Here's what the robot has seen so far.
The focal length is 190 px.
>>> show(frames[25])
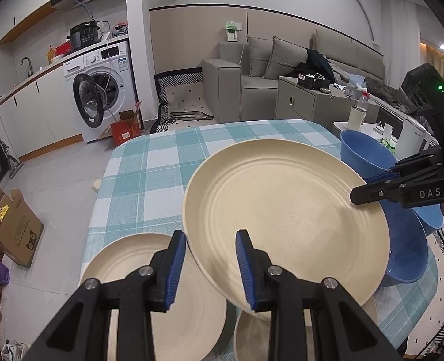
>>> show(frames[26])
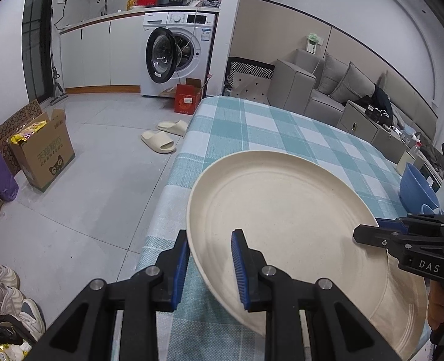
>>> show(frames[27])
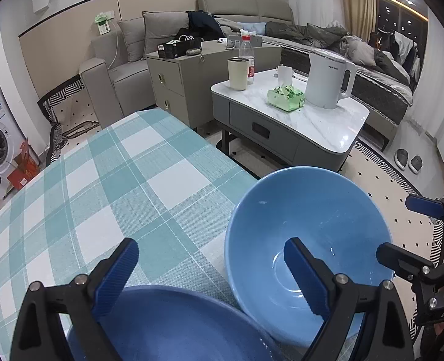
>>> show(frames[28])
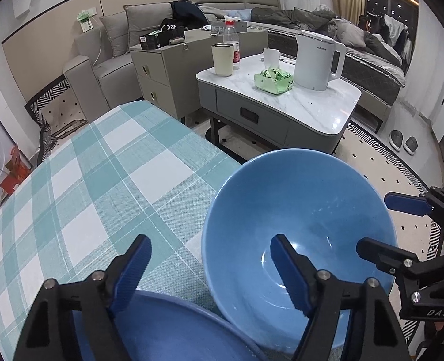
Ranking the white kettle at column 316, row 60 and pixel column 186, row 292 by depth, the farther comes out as the white kettle at column 316, row 60.
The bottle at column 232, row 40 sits 60 centimetres from the camera.
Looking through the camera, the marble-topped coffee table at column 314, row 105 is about 53 centimetres away.
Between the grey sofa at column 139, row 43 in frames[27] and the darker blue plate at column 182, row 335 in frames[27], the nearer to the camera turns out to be the darker blue plate.
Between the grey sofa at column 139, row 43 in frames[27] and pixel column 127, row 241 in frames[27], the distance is 179 centimetres.
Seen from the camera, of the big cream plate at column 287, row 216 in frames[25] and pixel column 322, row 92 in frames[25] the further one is pixel column 322, row 92 in frames[25].
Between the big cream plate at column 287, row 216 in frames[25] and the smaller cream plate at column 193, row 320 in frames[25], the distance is 16 centimetres.
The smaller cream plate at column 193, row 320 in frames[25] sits 18 centimetres from the camera.
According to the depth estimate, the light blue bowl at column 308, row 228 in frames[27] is 20 centimetres from the camera.
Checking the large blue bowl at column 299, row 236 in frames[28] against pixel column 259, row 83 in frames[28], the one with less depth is the large blue bowl at column 299, row 236 in frames[28].
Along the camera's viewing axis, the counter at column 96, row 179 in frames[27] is 30 centimetres out.
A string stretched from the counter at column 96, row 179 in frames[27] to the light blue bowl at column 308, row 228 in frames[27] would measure 36 centimetres.
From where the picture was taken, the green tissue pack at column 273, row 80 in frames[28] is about 53 centimetres away.
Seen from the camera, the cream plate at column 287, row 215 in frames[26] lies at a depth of 17 centimetres.
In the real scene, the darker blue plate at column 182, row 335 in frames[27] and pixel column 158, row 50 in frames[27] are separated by 98 centimetres, point to point.
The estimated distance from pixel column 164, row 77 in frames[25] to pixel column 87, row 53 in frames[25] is 92 centimetres.
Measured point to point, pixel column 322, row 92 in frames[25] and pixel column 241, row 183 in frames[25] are 101 centimetres apart.
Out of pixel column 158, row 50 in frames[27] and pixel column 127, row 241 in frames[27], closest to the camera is pixel column 127, row 241 in frames[27].
